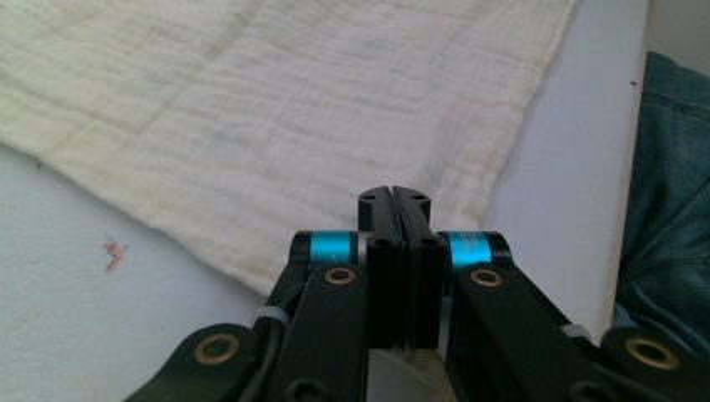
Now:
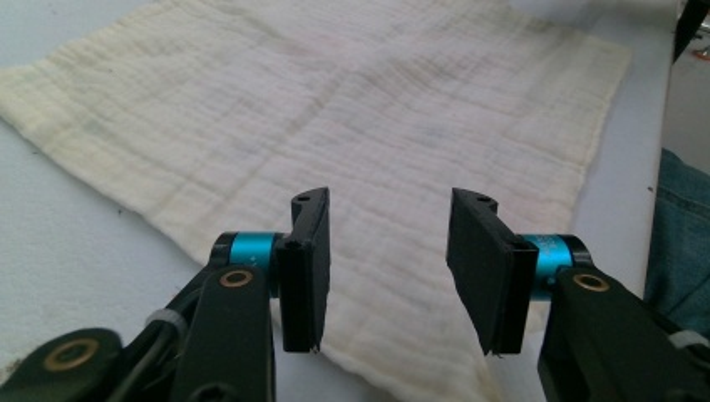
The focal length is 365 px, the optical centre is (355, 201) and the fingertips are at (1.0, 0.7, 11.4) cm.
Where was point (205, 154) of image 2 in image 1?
[113, 90]
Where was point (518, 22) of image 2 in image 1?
out of view
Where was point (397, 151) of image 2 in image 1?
[330, 67]
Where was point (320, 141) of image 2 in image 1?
[243, 63]
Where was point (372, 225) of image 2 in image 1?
[298, 144]
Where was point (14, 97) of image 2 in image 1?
out of view
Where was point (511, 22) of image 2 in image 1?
out of view
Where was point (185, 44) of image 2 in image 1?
out of view
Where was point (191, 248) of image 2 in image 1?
[94, 186]
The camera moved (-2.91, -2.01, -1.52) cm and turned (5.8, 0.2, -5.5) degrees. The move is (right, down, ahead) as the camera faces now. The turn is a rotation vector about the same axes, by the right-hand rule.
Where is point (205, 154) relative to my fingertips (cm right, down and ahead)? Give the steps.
In image 1: (113, 90)
Lens distortion: small
With the camera's turn undone = (113, 90) rotated by (-5.8, -0.2, 5.5) degrees = (128, 107)
Disparity in x = 128 - 205 = -77 px
Pixels from centre = 128 - 355 = -227 px
Depth = (focal length * move right - pixels from centre * move ahead) / disparity = (365 * (-2.91) - (-227) * (-1.52)) / (-77) = (-1062.15 - 345.04) / (-77) = -1407.19 / (-77) = 18.3 cm
Right of the camera = (x - centre x) * depth / focal length = (205 - 355) * 18.3 / 365 = -7.5 cm
Down from the camera = (y - centre y) * depth / focal length = (154 - 201) * 18.3 / 365 = -2.4 cm
From the fingertips = (right, down, depth) - fingertips = (-7.5, -2.4, 18.3) - (1.0, 0.7, 11.4) = (-8.5, -3.1, 6.9) cm
Between the fingers? no
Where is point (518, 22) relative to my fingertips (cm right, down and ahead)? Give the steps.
In image 1: out of view, so can't triangulate
Depth by eye ≈ 28.7 cm
Right of the camera ≈ 13.0 cm
Down from the camera ≈ -14.2 cm
From the fingertips = (right, down, depth) - fingertips = (13.0, -14.2, 28.7) - (1.0, 0.7, 11.4) = (12.0, -14.9, 17.3) cm
Between the fingers? no
